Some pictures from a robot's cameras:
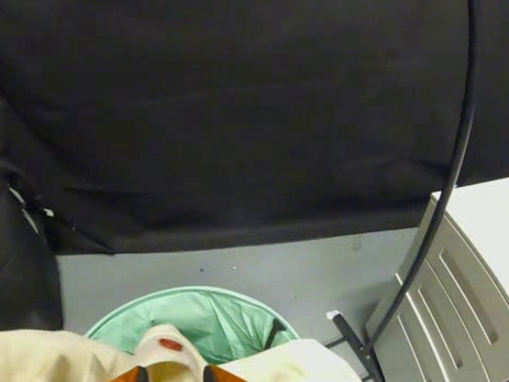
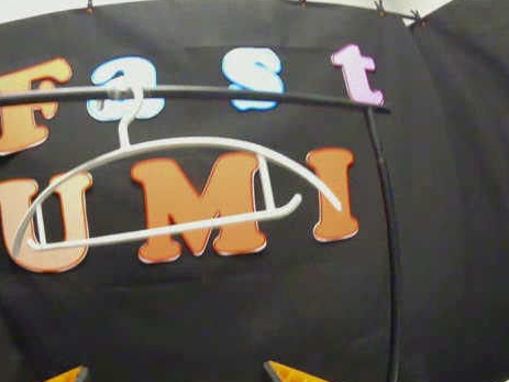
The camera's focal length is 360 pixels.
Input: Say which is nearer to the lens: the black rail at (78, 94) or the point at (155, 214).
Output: the black rail at (78, 94)
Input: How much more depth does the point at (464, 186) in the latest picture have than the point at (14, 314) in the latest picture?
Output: 355 mm
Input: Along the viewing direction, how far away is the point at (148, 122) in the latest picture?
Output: 1044 mm
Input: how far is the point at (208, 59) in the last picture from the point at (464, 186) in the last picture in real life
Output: 1078 mm
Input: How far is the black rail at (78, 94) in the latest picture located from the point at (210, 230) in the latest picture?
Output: 699 mm
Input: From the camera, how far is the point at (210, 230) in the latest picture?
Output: 1008 mm
